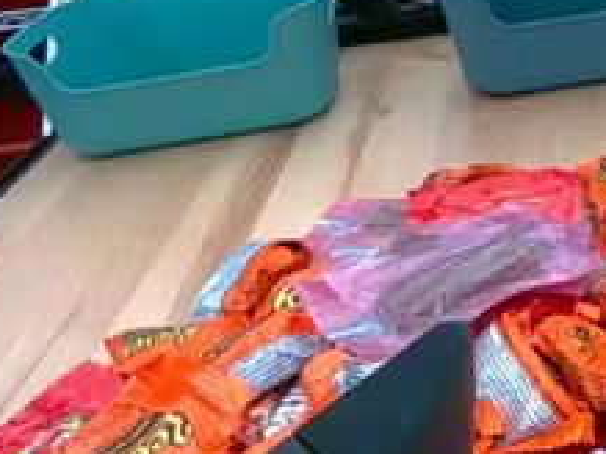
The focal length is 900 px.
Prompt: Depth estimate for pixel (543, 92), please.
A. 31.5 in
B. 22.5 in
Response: B

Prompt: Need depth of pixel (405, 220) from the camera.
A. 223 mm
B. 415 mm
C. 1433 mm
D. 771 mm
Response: B

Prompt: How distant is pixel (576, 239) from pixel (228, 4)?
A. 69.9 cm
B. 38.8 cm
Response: B

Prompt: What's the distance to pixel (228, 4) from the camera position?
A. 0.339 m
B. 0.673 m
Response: B

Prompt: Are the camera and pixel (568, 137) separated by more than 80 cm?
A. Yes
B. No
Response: B

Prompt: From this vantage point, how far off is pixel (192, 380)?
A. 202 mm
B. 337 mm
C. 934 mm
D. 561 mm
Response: B

